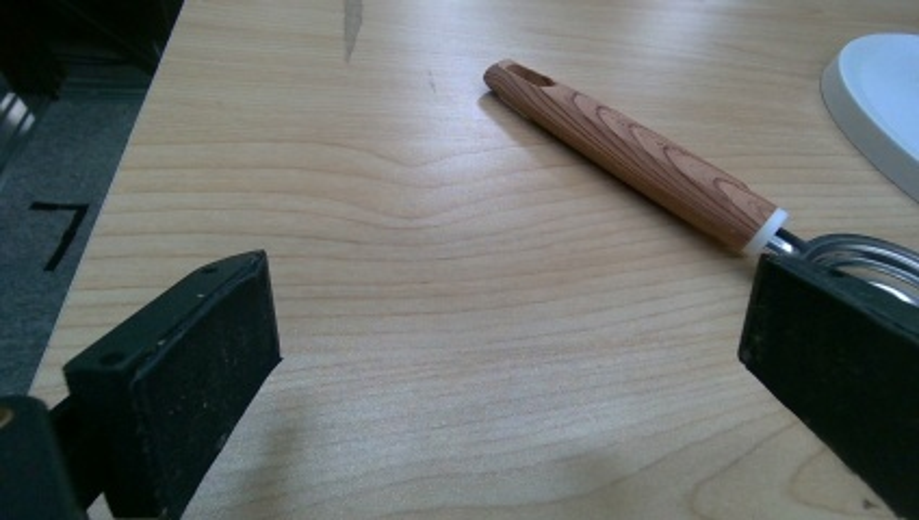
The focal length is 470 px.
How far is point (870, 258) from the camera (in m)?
0.155
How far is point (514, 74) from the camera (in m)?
0.190
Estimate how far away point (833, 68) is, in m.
0.253
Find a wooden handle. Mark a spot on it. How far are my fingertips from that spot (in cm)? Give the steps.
Where the fingertips would meet: at (501, 268), depth ≈ 11.2 cm
Wooden handle: at (707, 198), depth ≈ 15.3 cm
Ahead = object depth − fingertip depth = 15.3 − 11.2 = 4.1 cm
Right of the fingertips ≈ 7.1 cm
Down from the fingertips ≈ -2.2 cm
Distance = √(ahead² + right² + down²) = √(4.1² + 7.1² + (-2.2)²) = 8.5 cm
